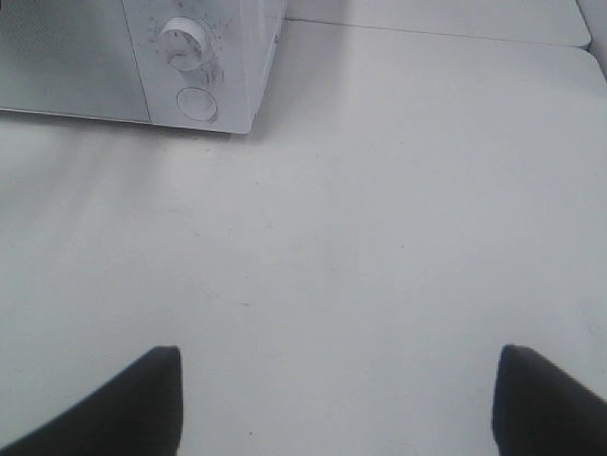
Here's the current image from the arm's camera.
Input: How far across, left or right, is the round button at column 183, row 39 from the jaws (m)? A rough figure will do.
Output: It comes to 0.11 m to the left.
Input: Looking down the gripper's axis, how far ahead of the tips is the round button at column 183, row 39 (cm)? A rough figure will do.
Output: That'd be 36 cm.
